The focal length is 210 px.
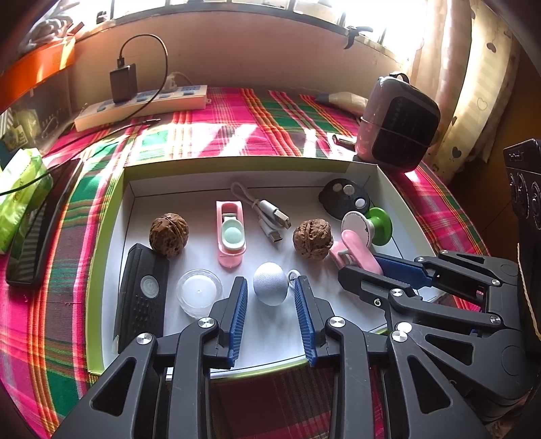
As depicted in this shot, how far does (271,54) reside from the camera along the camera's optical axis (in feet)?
1.16

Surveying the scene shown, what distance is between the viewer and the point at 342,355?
0.197 feet

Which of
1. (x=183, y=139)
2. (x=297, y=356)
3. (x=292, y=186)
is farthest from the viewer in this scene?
(x=183, y=139)

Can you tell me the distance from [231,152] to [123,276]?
0.17 m

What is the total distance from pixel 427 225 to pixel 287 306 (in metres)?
0.22

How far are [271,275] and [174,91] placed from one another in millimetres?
345

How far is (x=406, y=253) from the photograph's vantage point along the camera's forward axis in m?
0.17

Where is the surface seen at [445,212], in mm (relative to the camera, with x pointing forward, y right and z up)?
(248, 282, 27)

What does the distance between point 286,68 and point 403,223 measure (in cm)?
44.8

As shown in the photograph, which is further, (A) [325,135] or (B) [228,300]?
(A) [325,135]

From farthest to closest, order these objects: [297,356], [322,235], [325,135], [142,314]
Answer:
[325,135] → [322,235] → [297,356] → [142,314]

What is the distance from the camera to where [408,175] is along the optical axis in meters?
0.28

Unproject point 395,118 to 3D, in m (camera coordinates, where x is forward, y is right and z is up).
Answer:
(0.197, 0.154, 0.137)

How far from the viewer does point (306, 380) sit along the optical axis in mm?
101

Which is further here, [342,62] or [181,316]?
[342,62]

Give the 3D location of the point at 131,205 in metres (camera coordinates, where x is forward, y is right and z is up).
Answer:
(0.146, -0.117, 0.020)

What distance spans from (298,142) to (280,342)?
237 mm

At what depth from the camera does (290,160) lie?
16.9 centimetres

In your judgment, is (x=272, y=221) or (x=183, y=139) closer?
(x=272, y=221)

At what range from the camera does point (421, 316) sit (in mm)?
76

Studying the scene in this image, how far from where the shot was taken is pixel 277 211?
0.15 m

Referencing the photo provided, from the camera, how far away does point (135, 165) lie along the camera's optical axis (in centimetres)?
13.3

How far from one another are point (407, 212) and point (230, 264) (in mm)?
159
